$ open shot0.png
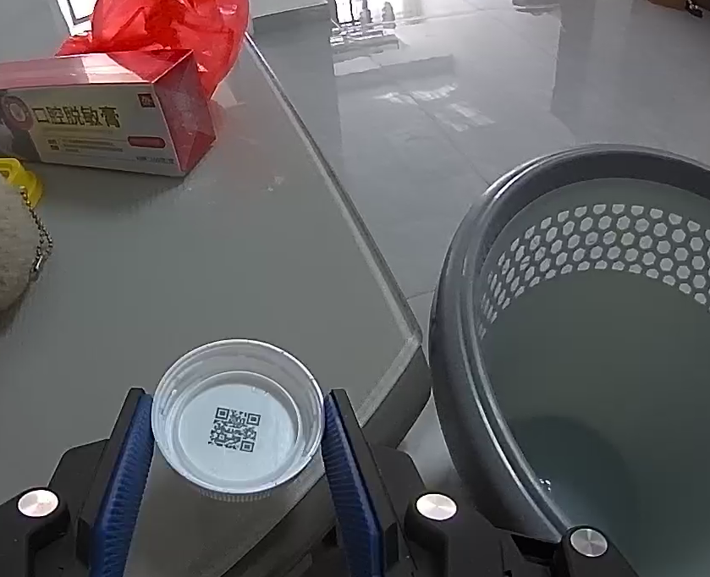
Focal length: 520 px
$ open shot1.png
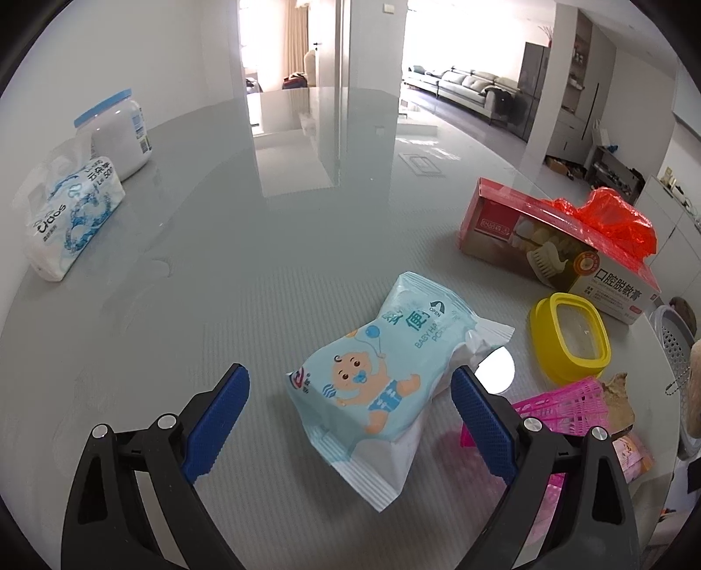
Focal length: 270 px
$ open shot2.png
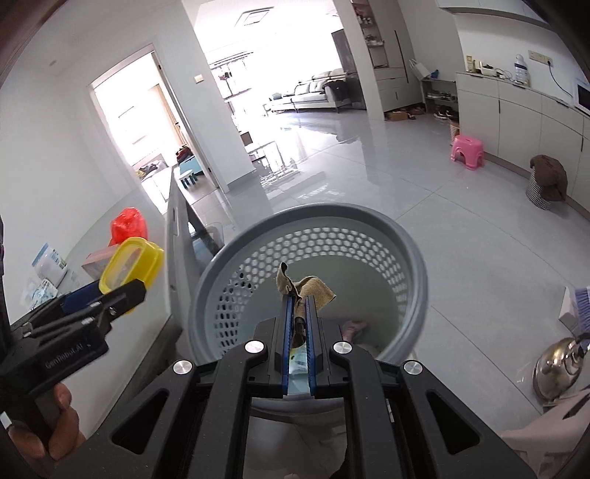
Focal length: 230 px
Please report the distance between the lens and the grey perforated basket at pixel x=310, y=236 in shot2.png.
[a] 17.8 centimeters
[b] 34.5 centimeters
b
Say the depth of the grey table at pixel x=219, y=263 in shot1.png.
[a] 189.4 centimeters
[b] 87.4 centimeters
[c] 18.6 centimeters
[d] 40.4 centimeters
c
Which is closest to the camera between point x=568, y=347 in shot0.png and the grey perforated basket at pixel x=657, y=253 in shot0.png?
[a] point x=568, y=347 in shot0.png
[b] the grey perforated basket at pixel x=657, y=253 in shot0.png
b
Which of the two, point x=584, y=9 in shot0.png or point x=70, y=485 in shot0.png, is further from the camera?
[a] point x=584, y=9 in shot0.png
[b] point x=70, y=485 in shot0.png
a
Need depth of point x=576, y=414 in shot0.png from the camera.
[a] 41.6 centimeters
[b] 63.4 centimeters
a
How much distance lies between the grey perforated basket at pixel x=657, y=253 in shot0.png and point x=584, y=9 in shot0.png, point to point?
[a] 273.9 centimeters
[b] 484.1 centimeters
a
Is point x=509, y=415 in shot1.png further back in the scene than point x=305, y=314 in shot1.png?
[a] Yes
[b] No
b
